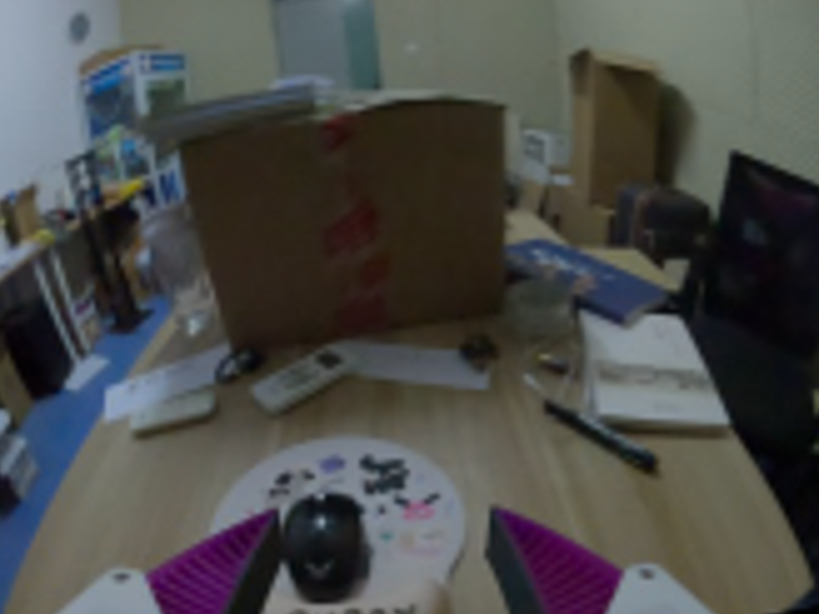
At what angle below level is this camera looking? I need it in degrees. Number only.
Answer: 28
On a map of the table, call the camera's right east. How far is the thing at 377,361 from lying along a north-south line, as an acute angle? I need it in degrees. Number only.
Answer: 70
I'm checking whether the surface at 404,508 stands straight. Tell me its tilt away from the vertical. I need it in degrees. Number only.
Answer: 89
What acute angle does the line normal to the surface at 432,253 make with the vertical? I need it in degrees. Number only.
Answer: 90
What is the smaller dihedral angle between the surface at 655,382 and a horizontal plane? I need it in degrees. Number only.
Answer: 1
